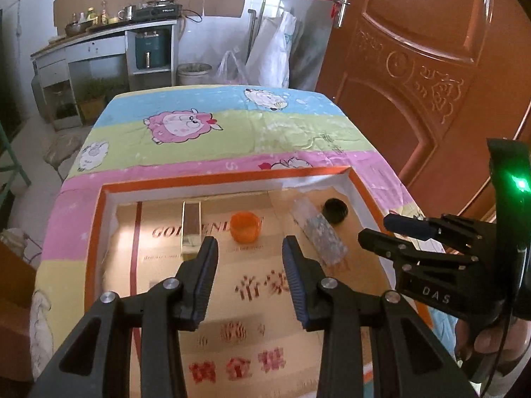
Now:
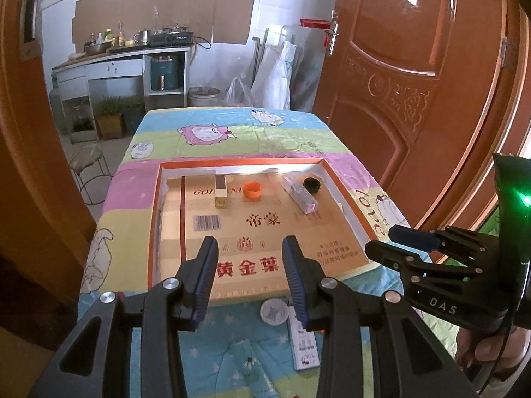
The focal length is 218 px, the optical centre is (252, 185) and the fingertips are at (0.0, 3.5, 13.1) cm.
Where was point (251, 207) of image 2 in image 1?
[242, 261]
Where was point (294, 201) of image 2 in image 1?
[311, 243]
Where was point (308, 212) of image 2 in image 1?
[333, 264]
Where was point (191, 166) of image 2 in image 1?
[149, 188]
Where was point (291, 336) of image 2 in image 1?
out of view
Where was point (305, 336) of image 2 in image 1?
out of view
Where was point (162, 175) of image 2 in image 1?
[107, 203]
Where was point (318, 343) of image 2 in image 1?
out of view
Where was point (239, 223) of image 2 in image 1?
[223, 293]
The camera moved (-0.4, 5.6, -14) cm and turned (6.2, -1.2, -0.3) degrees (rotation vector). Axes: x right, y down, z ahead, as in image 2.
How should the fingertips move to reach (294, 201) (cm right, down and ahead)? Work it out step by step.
Same point in image 1: (311, 243)
Lens distortion: small
With the camera's turn undone = (311, 243) rotated by (-6.2, 1.2, 0.3) degrees = (318, 270)
Disparity in y = 270 − 201 = 69 px
Pixels from centre = 270 − 185 = 85 px
Depth = (focal length × move down − pixels from centre × move ahead) / disparity = (218 × 5.6 − 85 × (-14)) / 69 = (1220.8 − (-1190)) / 69 = 2410.8 / 69 = 34.9 cm
Right of the camera ≈ 7.0 cm
Down from the camera ≈ 2.6 cm
Offset = (right, down, depth) − fingertips = (7.0, 2.6, 34.9) − (0.0, 3.5, 13.1) = (7.0, -0.9, 21.8) cm
Would closing now pinch that exact spot? no
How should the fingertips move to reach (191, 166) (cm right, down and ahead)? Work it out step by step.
Same point in image 1: (149, 188)
Lens distortion: small
With the camera's turn undone = (149, 188) rotated by (-6.2, 1.2, 0.3) degrees = (154, 211)
Disparity in y = 211 − 166 = 45 px
Pixels from centre = 211 − 185 = 26 px
Depth = (focal length × move down − pixels from centre × move ahead) / disparity = (218 × 5.6 − 26 × (-14)) / 45 = (1220.8 − (-364)) / 45 = 1584.8 / 45 = 35.2 cm
Right of the camera ≈ -10.0 cm
Down from the camera ≈ -3.2 cm
Offset = (right, down, depth) − fingertips = (-10.0, -3.2, 35.2) − (0.0, 3.5, 13.1) = (-10.0, -6.7, 22.1) cm
Would closing now pinch that exact spot? no
